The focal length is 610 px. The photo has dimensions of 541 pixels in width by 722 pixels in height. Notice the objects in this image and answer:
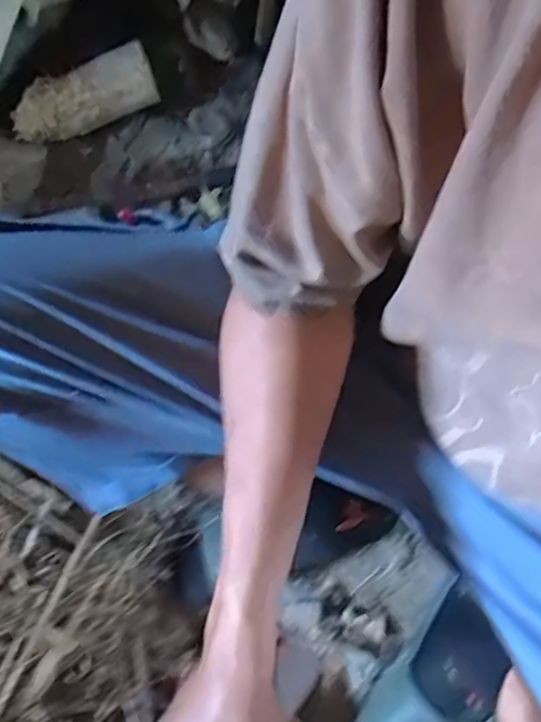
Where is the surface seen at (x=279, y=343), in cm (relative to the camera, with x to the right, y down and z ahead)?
(0.5, -1.1, 38.5)

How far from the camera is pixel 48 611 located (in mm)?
623

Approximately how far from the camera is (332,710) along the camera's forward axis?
0.68 meters

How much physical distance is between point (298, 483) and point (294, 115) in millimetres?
223

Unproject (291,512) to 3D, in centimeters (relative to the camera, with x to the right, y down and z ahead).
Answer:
(1.2, 9.7, 39.2)

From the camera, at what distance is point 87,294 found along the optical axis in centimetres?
43.6

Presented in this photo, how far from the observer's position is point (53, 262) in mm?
431

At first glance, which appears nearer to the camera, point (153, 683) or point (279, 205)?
point (279, 205)

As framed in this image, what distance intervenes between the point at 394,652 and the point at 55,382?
0.51m

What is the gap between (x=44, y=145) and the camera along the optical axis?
2.694 feet

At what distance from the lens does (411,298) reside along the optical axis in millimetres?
340

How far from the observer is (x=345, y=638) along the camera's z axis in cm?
69.7

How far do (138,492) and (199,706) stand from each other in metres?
0.21

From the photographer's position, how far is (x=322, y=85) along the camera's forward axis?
261 millimetres

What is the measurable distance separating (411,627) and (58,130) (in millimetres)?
752

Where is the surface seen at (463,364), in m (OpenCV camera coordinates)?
(0.121, 0.002, 0.398)

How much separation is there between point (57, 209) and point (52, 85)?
16.3cm

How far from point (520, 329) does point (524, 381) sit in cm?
7.2

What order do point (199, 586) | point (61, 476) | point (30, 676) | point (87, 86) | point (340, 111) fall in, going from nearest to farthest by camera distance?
1. point (340, 111)
2. point (61, 476)
3. point (30, 676)
4. point (199, 586)
5. point (87, 86)

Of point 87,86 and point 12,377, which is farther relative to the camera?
point 87,86

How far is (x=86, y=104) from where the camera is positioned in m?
0.79

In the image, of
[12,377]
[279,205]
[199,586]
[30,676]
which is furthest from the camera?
[199,586]
